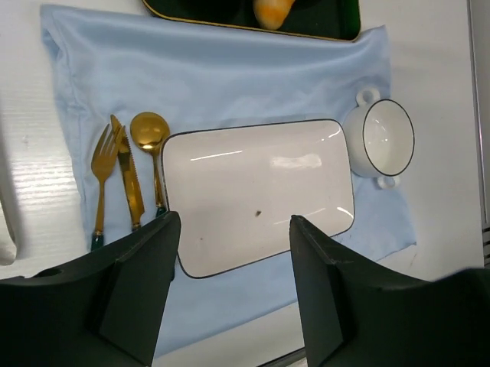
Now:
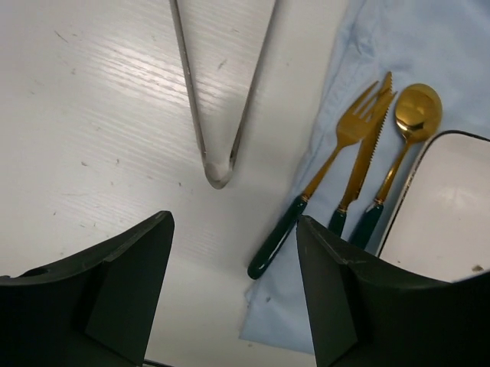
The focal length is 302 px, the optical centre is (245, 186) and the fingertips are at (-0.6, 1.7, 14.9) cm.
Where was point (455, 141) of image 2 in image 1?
[181, 140]
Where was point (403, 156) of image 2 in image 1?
[157, 165]
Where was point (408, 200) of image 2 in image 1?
[171, 192]
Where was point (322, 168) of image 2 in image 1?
[99, 204]
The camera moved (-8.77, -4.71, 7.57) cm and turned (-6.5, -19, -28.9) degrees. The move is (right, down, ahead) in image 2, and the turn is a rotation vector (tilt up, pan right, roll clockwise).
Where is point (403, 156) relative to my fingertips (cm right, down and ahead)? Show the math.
Same point in image 1: (157, 165)
Lens distortion: small
Corrected for the turn = (157, 165) rotated by (6.5, 19, 28.9) degrees = (284, 117)
Parallax in x = 284 - 403 = -119 px
Pixels from centre = 284 - 245 = 39 px
Depth = (focal length * move right - pixels from centre * move ahead) / parallax = (302 * (-8.77) - 39 * 7.57) / (-119) = (-2648.54 - 295.23) / (-119) = -2943.77 / (-119) = 24.7 cm
Right of the camera ~ 13.1 cm
Down from the camera ~ -2.5 cm
From the fingertips = (right, down, depth) - fingertips = (13.1, -2.5, 24.7) - (-0.6, 1.7, 14.9) = (13.7, -4.2, 9.8) cm
Between the fingers? no
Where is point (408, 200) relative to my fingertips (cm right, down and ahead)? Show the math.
Same point in image 1: (171, 192)
Lens distortion: small
Corrected for the turn = (171, 192) rotated by (6.5, 19, 28.9) degrees = (283, 148)
Parallax in x = 283 - 408 = -125 px
Pixels from centre = 283 - 245 = 38 px
Depth = (focal length * move right - pixels from centre * move ahead) / parallax = (302 * (-8.77) - 38 * 7.57) / (-125) = (-2648.54 - 287.66) / (-125) = -2936.2 / (-125) = 23.5 cm
Right of the camera ~ 12.9 cm
Down from the camera ~ 1.1 cm
From the fingertips = (right, down, depth) - fingertips = (12.9, 1.1, 23.5) - (-0.6, 1.7, 14.9) = (13.5, -0.6, 8.6) cm
Between the fingers? no
